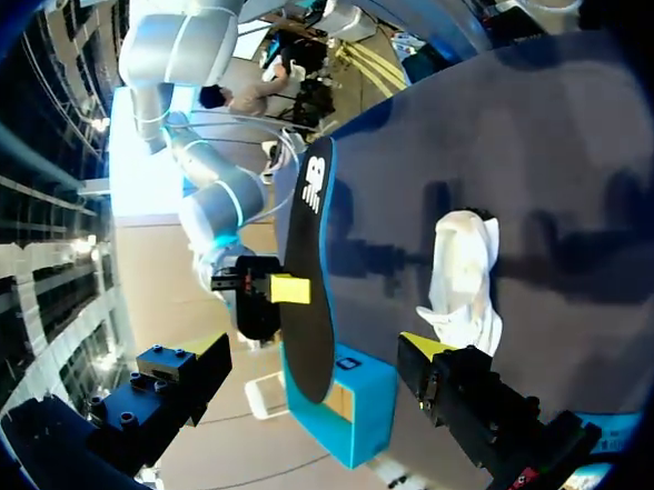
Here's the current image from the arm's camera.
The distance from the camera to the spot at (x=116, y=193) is 122.5 cm.
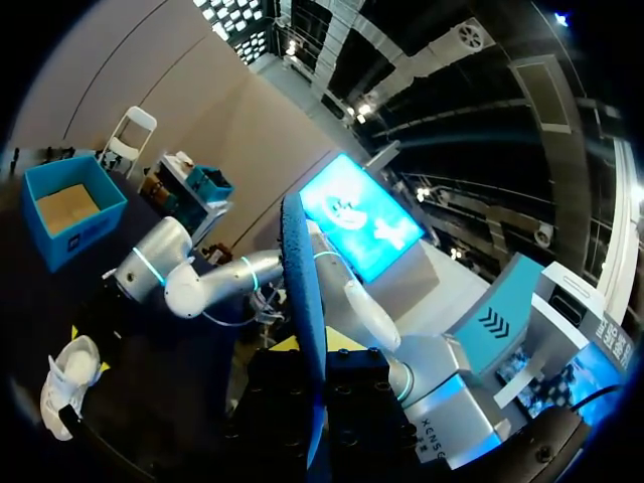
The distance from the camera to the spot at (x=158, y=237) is 33.5 cm.
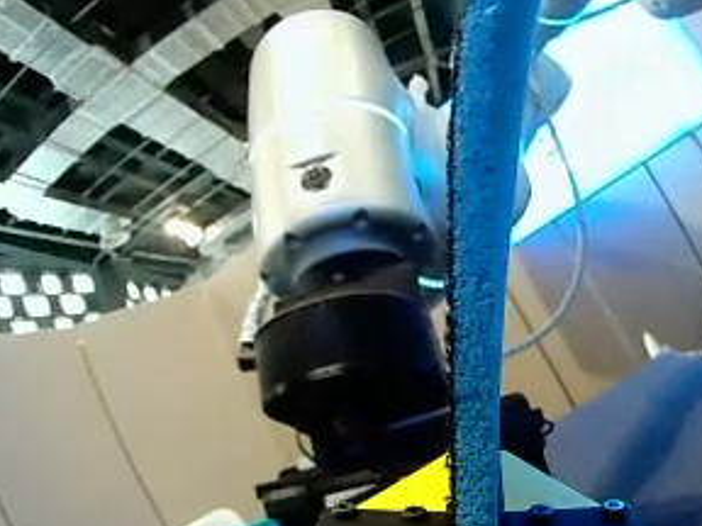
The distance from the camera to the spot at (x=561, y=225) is 204.8 cm.
